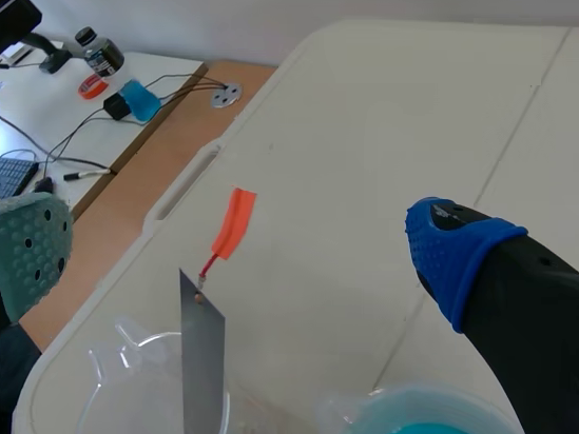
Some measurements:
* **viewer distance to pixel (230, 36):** 87.0 centimetres.
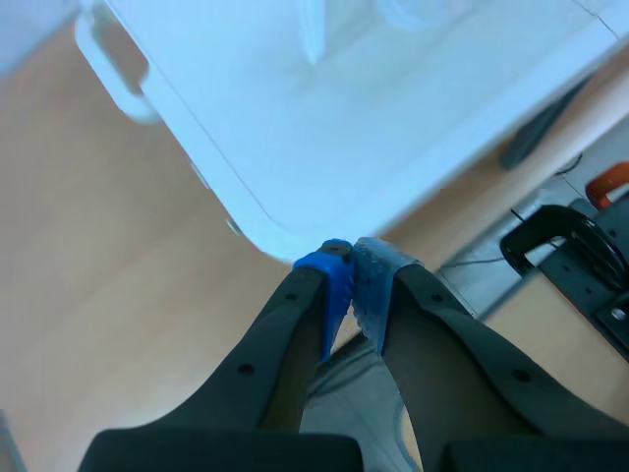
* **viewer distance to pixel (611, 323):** 38.6 centimetres.
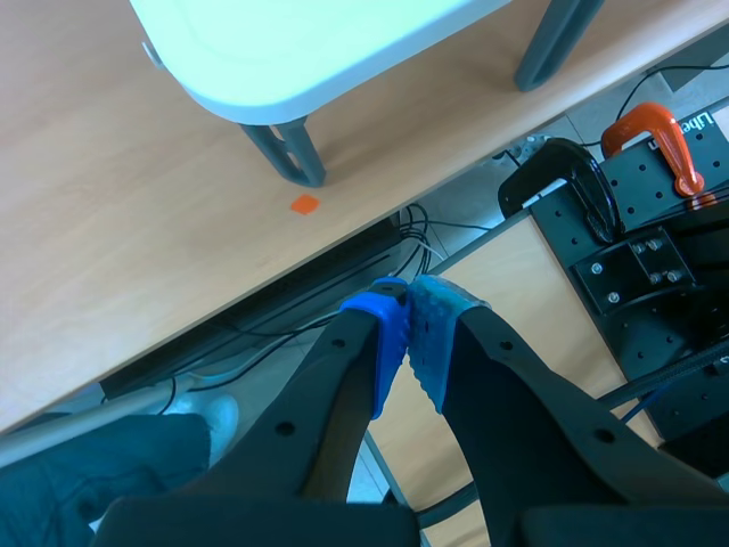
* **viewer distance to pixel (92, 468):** 84.6 centimetres.
